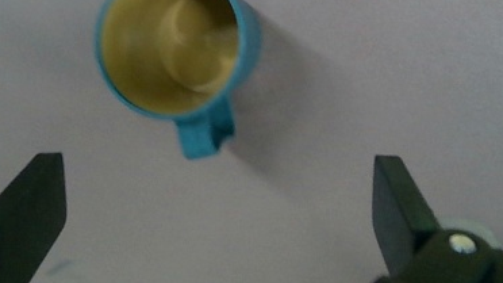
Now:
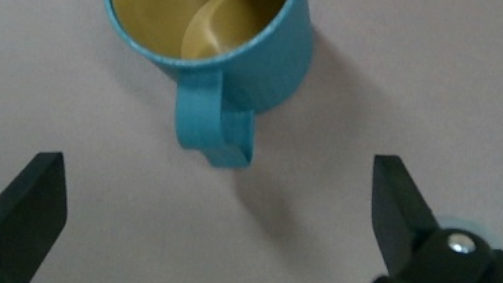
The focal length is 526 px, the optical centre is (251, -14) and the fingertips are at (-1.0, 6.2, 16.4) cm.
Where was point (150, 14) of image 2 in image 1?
[132, 56]
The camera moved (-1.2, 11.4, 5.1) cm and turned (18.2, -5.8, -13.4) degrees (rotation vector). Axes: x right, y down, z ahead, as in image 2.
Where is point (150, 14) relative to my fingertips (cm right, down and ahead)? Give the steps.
Same point in image 1: (132, 56)
Lens distortion: small
Without the rotation = (132, 56) rotated by (-18.2, 5.8, 13.4) degrees = (145, 208)
Parallax in y = 208 - 14 = 194 px
Pixels from centre = 208 - (-14) = 222 px
Depth = (focal length * move down - pixels from centre * move ahead) / parallax = (526 * 11.4 - 222 * 5.1) / 194 = (5996.4 - 1132.2) / 194 = 4864.2 / 194 = 25.1 cm
Right of the camera = (x - centre x) * depth / focal length = (150 - 251) * 25.1 / 526 = -4.8 cm
Down from the camera = (y - centre y) * depth / focal length = (14 - (-14)) * 25.1 / 526 = 1.3 cm
Offset = (right, down, depth) - fingertips = (-4.8, 1.3, 25.1) - (-1.0, 6.2, 16.4) = (-3.8, -4.9, 8.7) cm
Between the fingers? no
